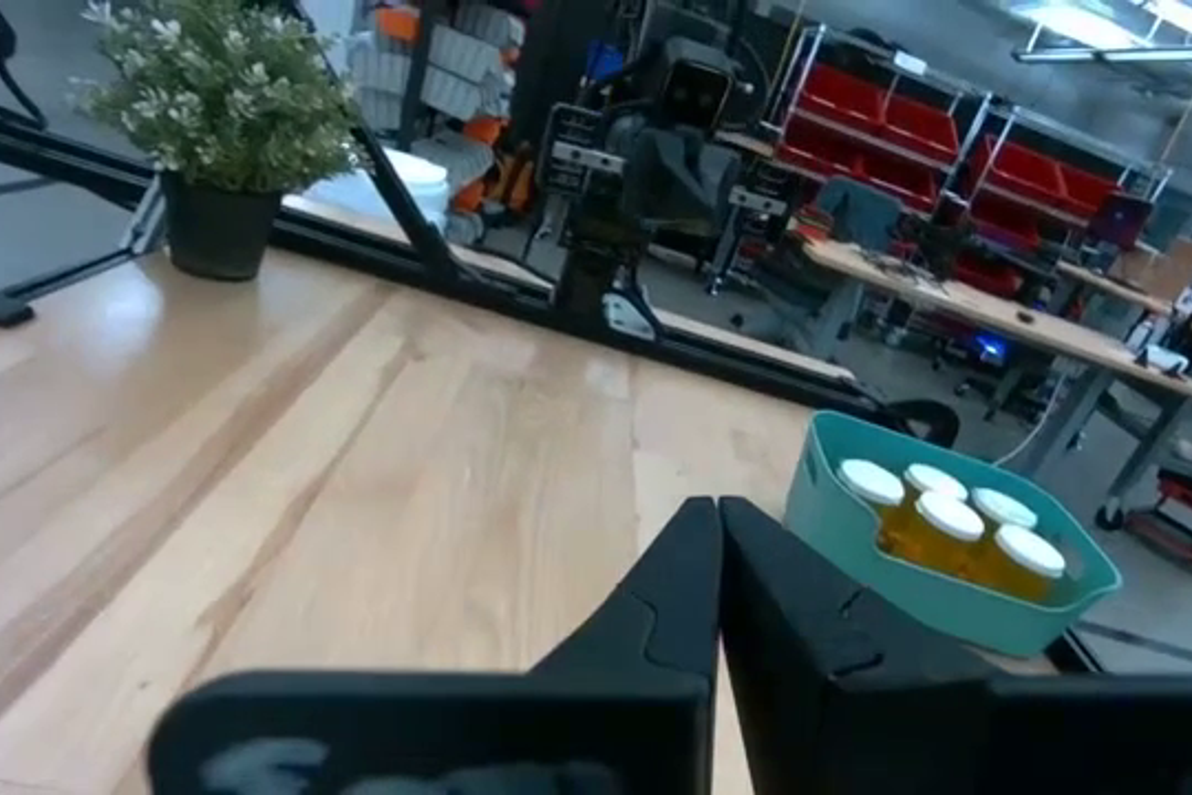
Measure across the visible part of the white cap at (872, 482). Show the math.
Physical size ≈ 4.4 cm
Edges: (840, 466), (901, 497)
Apparent size = √((901 - 840)² + (497 - 466)²) = 68 px
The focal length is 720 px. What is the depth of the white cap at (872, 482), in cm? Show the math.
Depth = focal length · physical size / apparent size = 720 · 4.4 / 68 = 46.6 cm
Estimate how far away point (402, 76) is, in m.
2.509
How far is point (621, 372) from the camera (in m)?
0.697
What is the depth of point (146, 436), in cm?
38.5
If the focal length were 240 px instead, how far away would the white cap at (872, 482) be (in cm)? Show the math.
Depth = focal length · physical size / apparent size = 240 · 4.4 / 68 = 15.5 cm
